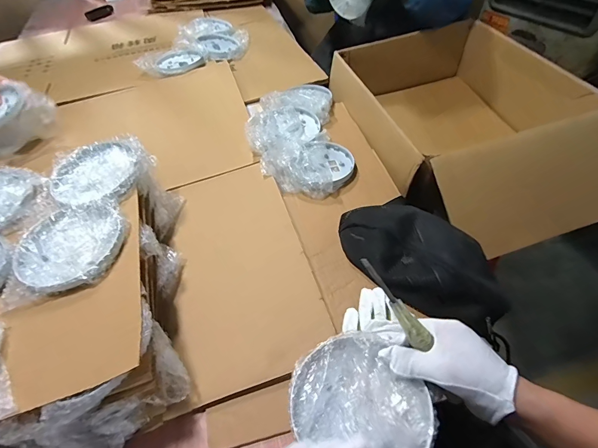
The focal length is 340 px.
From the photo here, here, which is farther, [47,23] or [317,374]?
[47,23]

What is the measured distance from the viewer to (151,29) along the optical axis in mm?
1160

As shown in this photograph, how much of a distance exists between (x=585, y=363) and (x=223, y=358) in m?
1.194

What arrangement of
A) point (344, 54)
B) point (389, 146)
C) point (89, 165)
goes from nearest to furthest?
point (89, 165), point (389, 146), point (344, 54)

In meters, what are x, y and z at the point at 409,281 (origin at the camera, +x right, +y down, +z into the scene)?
(0.163, 0.085, 0.504)

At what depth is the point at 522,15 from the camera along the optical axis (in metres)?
1.505

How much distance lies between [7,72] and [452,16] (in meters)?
1.317

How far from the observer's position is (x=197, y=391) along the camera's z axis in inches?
17.87

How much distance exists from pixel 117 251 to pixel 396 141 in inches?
21.23

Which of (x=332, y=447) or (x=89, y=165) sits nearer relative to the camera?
(x=332, y=447)

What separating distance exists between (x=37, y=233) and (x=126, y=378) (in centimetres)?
25.4

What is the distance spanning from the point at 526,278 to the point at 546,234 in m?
0.635

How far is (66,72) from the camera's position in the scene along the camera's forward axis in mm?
1000

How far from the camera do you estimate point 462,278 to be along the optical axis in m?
0.473

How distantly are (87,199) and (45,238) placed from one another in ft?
0.246

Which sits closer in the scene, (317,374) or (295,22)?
(317,374)

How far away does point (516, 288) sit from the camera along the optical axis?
1192 mm

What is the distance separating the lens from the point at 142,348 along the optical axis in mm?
374

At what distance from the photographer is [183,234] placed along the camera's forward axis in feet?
2.038

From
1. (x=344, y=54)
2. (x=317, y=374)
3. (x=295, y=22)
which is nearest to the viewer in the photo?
(x=317, y=374)

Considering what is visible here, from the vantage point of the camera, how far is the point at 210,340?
0.500 m

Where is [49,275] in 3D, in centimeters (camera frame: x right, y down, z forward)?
(-31.1, 6.5, 42.5)

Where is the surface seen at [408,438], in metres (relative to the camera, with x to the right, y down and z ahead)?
(0.100, 0.195, 0.311)
